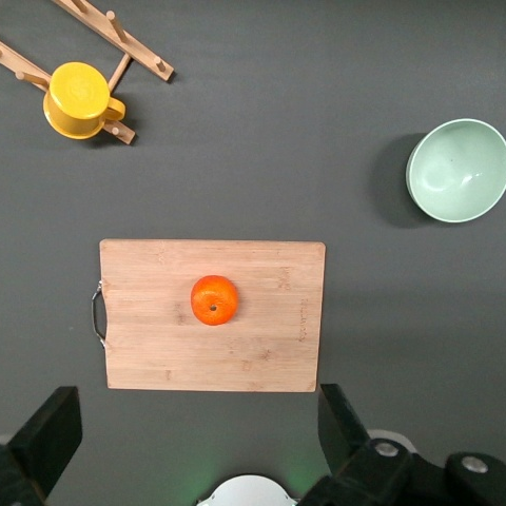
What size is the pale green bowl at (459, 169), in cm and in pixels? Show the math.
Actual span: about 13.2 cm
Edge pixels: (425, 136), (494, 204)
Span in the image = sqrt((494 - 425)^2 + (204 - 136)^2) = 97 px
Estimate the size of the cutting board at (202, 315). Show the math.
Actual span: about 32.4 cm
Edge pixels: (107, 314), (319, 317)
Span in the image = sqrt((319 - 107)^2 + (317 - 314)^2) = 212 px
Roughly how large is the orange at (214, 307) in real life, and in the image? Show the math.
Actual span: about 6.9 cm
Edge pixels: (214, 275), (214, 325)
Span in the image = 325 - 275 = 50 px
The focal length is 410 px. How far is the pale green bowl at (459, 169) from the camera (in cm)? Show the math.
Depth = focal length * actual span / span in the image = 410 * 13.2 / 97 = 55.8 cm
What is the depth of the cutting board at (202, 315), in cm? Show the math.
Depth = focal length * actual span / span in the image = 410 * 32.4 / 212 = 62.7 cm
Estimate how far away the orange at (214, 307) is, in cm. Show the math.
Depth = focal length * actual span / span in the image = 410 * 6.9 / 50 = 56.6 cm
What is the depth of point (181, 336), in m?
0.630
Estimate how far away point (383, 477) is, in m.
0.094
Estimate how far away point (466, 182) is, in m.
0.576
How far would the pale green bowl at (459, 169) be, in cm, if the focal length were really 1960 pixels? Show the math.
Depth = focal length * actual span / span in the image = 1960 * 13.2 / 97 = 266.7 cm
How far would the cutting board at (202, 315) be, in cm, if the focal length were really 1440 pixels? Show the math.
Depth = focal length * actual span / span in the image = 1440 * 32.4 / 212 = 220.1 cm
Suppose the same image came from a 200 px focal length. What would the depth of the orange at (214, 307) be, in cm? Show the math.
Depth = focal length * actual span / span in the image = 200 * 6.9 / 50 = 27.6 cm
